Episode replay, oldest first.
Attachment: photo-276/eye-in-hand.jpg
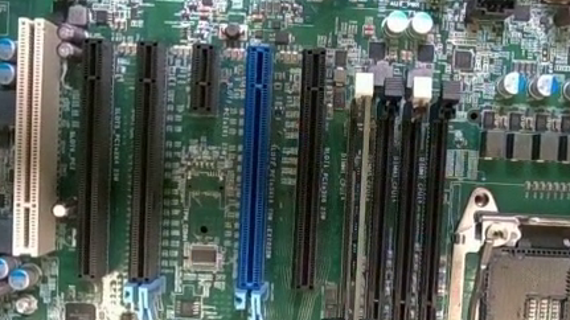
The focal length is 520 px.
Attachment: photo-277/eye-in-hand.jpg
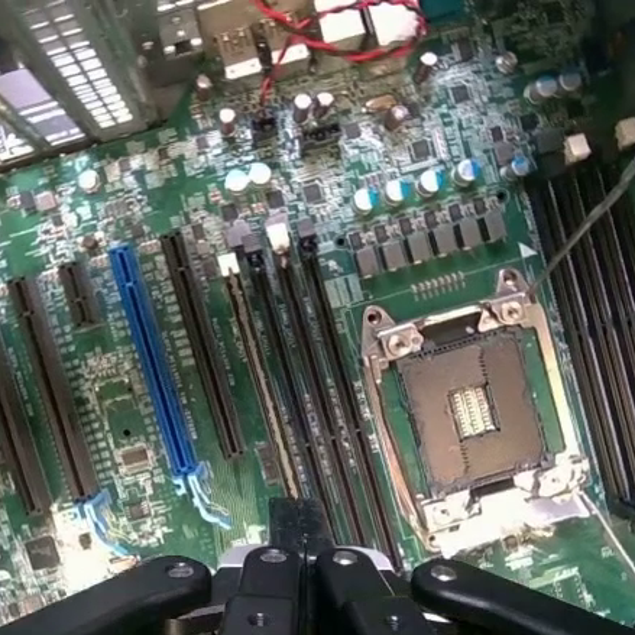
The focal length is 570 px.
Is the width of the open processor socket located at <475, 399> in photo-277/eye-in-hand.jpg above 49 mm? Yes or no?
yes
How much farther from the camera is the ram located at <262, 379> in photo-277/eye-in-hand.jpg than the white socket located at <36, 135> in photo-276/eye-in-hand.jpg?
39 mm
